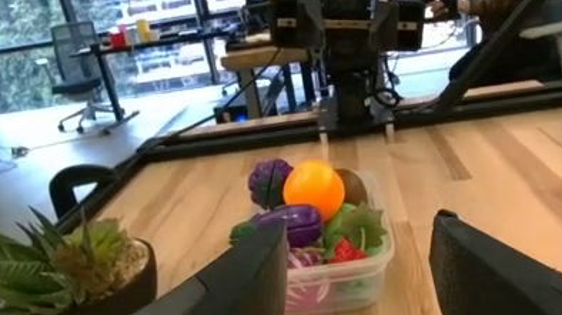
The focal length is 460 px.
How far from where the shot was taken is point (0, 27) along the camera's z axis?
4.571 meters

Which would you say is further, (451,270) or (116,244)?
(116,244)

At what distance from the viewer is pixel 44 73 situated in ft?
15.331

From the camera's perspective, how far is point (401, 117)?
742mm

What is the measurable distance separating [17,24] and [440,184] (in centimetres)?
500.4

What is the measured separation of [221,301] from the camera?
67 mm

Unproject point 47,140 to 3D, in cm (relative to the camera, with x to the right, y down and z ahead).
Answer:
(-212.9, -15.7, 437.9)

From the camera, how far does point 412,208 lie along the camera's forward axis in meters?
0.498

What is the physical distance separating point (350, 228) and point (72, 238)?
0.799 ft

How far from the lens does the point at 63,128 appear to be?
448.3 centimetres

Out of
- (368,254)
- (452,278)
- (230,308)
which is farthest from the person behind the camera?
(368,254)

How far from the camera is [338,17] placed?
569 millimetres

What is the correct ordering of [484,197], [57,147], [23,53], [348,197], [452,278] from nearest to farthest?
1. [452,278]
2. [348,197]
3. [484,197]
4. [57,147]
5. [23,53]

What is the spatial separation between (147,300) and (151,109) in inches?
177.27

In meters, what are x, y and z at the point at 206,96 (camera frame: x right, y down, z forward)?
(-0.694, -0.576, 4.409)

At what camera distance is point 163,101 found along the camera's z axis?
15.183ft

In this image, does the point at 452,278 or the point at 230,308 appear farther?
the point at 452,278

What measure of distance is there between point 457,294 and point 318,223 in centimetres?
28.0

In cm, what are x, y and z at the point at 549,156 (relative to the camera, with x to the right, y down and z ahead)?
(33.7, -0.2, 55.4)

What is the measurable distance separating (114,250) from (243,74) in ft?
6.116

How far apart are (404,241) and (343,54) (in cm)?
34.4

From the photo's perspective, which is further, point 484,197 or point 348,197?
point 484,197

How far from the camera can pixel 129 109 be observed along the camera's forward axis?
4.719 m
